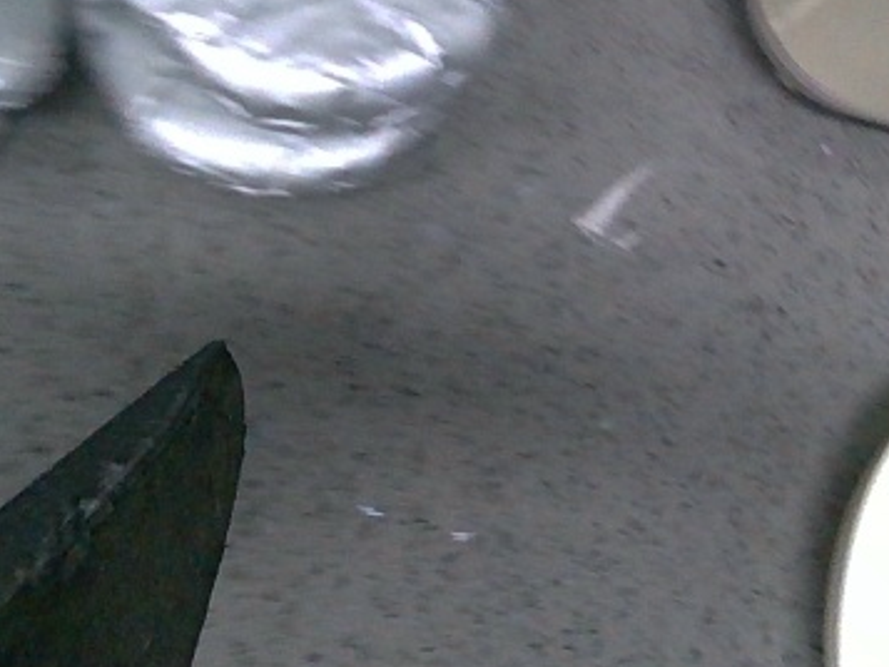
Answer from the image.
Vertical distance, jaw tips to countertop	16.9 cm
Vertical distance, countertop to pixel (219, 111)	2.2 cm
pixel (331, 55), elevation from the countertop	4.8 cm
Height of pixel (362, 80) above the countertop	4.7 cm
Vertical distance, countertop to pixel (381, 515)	0.0 cm
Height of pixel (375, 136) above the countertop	2.3 cm
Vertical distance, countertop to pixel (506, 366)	0.0 cm
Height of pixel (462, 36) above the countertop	4.8 cm
